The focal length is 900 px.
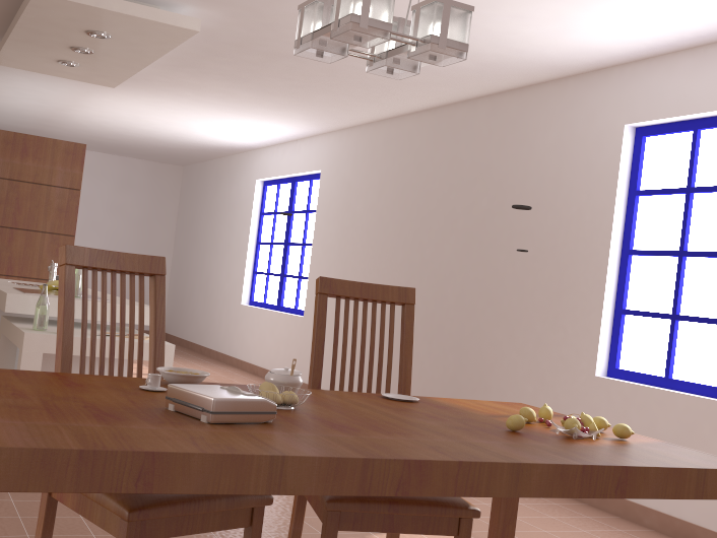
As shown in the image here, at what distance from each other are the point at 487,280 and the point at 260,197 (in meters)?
4.65

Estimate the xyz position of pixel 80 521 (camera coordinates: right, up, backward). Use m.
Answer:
(-1.09, -0.99, -3.47)

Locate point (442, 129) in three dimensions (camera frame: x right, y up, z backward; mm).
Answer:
(632, 1058, -6882)

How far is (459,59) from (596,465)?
94 cm

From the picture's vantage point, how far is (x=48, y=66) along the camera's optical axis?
635 cm

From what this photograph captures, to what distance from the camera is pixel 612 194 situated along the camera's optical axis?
5.21m

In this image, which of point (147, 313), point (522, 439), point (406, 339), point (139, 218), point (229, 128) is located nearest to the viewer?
point (522, 439)

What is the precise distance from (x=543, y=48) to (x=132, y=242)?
8.62 m

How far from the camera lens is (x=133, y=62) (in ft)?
19.5

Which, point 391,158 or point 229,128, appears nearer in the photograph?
point 391,158

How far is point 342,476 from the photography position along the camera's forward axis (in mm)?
1572

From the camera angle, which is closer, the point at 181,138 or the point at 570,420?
the point at 570,420

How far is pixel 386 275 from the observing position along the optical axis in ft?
24.2

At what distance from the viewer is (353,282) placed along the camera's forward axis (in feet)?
9.51

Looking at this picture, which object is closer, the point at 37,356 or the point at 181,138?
the point at 37,356

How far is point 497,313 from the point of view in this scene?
602 centimetres

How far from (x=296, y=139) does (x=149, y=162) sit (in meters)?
4.08

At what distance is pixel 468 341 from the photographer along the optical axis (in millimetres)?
6262

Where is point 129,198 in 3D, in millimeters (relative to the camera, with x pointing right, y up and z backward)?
(-3224, 995, -12531)

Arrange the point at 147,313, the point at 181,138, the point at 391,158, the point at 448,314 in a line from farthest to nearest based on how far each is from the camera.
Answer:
the point at 181,138 → the point at 391,158 → the point at 448,314 → the point at 147,313

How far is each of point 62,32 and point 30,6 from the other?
50 cm

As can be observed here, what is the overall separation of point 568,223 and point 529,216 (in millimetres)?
373

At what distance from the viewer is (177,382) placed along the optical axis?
2.22 metres
